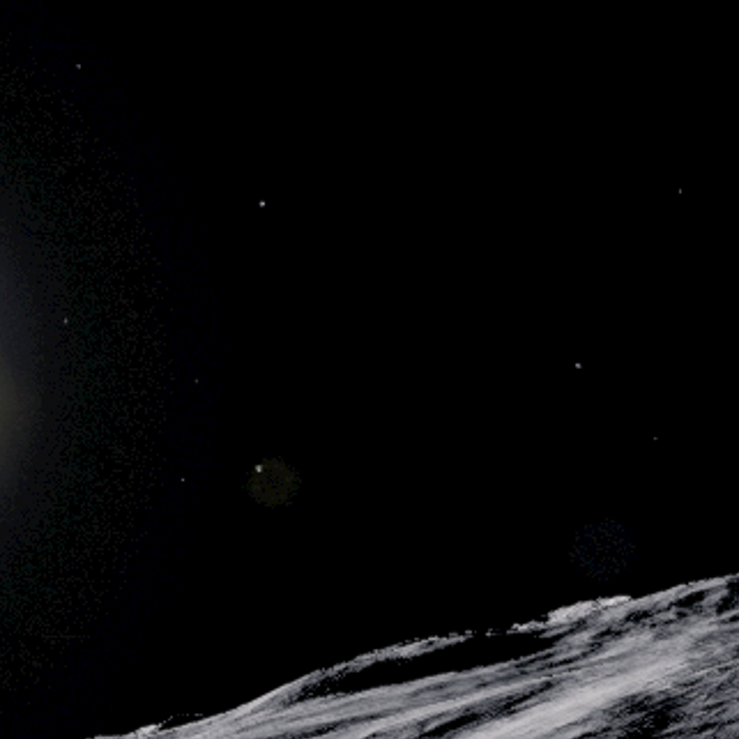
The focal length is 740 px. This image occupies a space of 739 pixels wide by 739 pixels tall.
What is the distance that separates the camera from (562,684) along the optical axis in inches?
1901

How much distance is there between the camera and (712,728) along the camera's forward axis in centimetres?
2411

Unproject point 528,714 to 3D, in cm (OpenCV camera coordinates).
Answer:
(949, 2079, 4006)

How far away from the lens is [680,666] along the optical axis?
4076cm

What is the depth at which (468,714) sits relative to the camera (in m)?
46.8

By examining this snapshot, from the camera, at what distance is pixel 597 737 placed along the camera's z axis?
26.9m

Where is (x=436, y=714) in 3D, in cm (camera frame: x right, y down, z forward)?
(499, 2594, 5035)

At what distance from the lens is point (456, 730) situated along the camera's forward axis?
42.6 metres

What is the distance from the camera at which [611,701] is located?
114 ft

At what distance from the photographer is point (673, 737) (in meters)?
24.2

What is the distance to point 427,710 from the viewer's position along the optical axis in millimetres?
55530

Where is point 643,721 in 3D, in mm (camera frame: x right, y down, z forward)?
(11460, 14827, 27727)
